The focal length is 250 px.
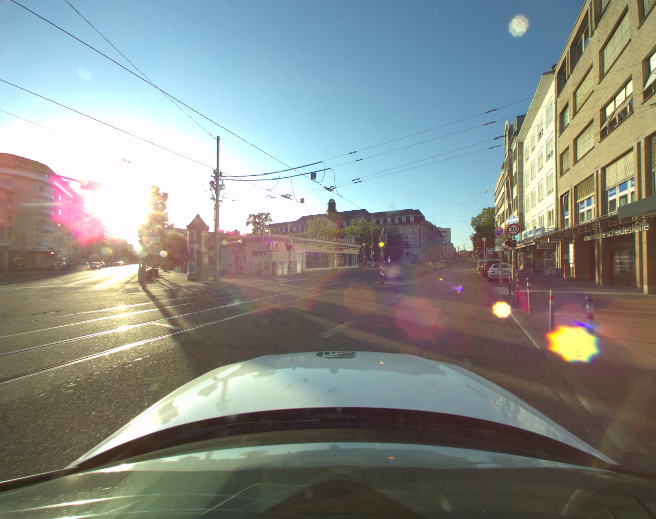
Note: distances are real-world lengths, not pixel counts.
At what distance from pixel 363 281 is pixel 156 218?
19.4 meters

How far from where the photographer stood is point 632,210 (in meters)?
7.69

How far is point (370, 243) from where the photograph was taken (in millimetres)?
49858

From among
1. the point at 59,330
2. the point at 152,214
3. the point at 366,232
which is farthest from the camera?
the point at 366,232

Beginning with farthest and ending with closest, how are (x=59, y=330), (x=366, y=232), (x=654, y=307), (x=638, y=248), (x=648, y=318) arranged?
(x=366, y=232), (x=638, y=248), (x=654, y=307), (x=648, y=318), (x=59, y=330)

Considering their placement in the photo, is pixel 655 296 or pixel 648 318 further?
pixel 655 296

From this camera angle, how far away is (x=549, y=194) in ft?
70.8

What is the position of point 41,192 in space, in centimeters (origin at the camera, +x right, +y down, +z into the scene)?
(-5540, -1236, 4671)

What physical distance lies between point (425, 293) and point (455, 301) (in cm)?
211

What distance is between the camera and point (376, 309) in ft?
23.5

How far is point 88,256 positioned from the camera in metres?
76.9

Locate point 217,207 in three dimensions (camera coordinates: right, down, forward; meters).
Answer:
(-8.72, -3.77, 18.53)

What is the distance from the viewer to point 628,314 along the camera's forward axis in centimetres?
600

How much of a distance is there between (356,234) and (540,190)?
3228 centimetres

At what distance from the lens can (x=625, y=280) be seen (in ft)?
41.9

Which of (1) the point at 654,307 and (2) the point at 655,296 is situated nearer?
(1) the point at 654,307

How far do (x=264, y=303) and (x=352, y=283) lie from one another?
7.15 meters

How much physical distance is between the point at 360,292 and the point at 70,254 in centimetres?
8234

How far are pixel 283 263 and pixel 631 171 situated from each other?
2340 cm

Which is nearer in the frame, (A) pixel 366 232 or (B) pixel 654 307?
(B) pixel 654 307

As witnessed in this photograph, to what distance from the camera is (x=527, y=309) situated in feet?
23.5

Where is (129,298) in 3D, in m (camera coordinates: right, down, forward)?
(-7.98, 1.56, 9.62)

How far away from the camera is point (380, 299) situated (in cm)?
875
